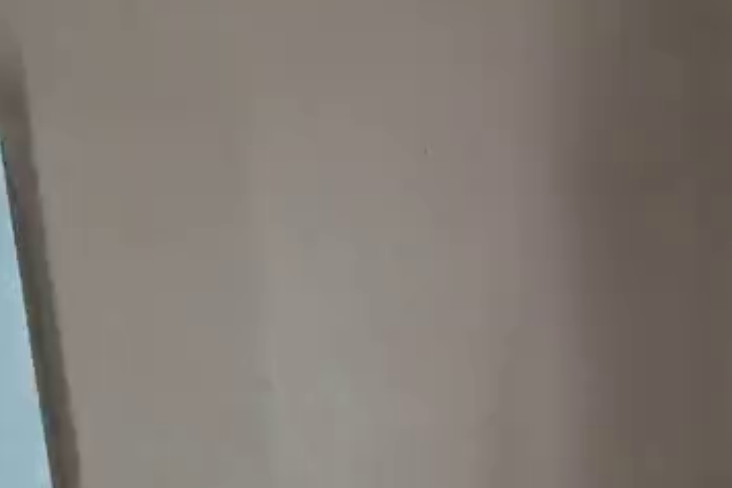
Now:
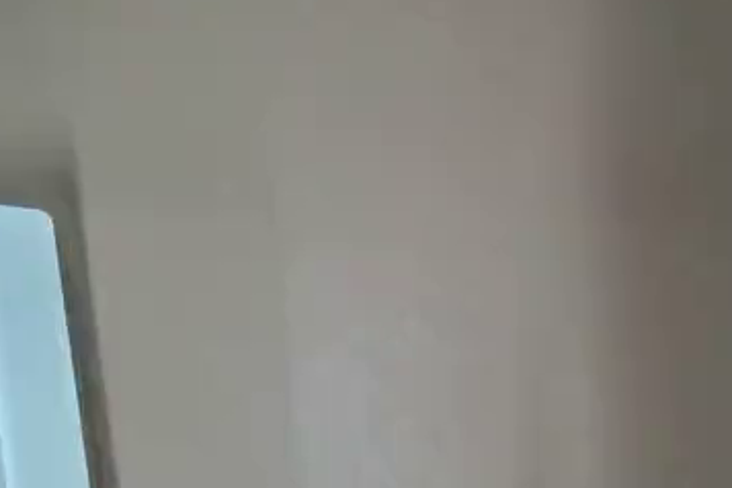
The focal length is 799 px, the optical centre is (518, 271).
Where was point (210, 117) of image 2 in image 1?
[172, 33]
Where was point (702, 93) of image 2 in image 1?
[690, 25]
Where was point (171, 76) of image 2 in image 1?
out of view
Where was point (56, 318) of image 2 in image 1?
[4, 242]
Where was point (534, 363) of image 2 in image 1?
[508, 301]
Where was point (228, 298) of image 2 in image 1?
[190, 226]
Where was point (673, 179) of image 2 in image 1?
[657, 114]
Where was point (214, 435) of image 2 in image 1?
[173, 369]
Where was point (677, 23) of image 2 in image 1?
out of view
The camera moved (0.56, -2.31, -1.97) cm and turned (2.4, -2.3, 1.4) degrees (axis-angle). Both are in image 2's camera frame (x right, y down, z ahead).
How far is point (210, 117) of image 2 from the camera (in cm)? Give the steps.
Same point in image 1: (172, 33)
Lens distortion: small
Without the rotation = (172, 33) rotated by (-2.4, 2.3, -1.4) degrees = (208, 80)
Disparity in y = 80 - 117 = -37 px
Pixels from centre = 80 - 271 = -191 px
Depth = (focal length × move down - pixels from centre × move ahead) / disparity = (799 × (-2.31) - (-191) × (-1.97)) / (-37) = (-1845.69 - 376.27) / (-37) = -2221.96 / (-37) = 60.1 cm
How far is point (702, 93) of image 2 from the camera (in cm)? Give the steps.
Same point in image 1: (690, 25)
Lens distortion: small
Without the rotation = (690, 25) rotated by (-2.4, 2.3, -1.4) degrees = (716, 55)
Disparity in y = 55 - 93 = -38 px
Pixels from centre = 55 - 271 = -216 px
Depth = (focal length × move down - pixels from centre × move ahead) / disparity = (799 × (-2.31) - (-216) × (-1.97)) / (-38) = (-1845.69 - 425.52) / (-38) = -2271.21 / (-38) = 59.8 cm
